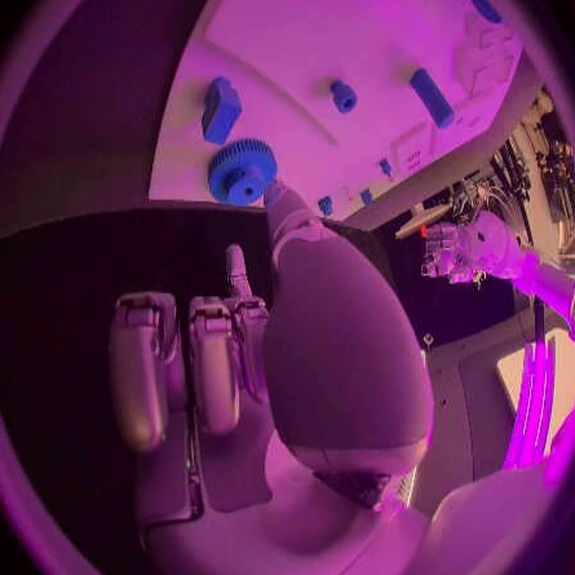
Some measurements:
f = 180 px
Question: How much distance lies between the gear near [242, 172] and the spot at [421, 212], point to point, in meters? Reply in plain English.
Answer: Straight-line distance, the gear near [242, 172] to the spot at [421, 212]: 1.791 m.

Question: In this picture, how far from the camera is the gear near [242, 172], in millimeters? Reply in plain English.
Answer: The camera sees the gear near [242, 172] at a depth of 118 mm.

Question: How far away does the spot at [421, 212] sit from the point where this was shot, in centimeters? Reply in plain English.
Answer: Measured from the camera, the spot at [421, 212] is 127.4 cm away.

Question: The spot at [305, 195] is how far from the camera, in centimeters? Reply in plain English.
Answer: The estimated depth of the spot at [305, 195] from the camera is 22.5 cm.

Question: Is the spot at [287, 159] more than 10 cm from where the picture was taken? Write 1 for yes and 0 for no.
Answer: 1

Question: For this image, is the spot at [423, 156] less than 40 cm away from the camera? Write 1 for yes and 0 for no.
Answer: 1

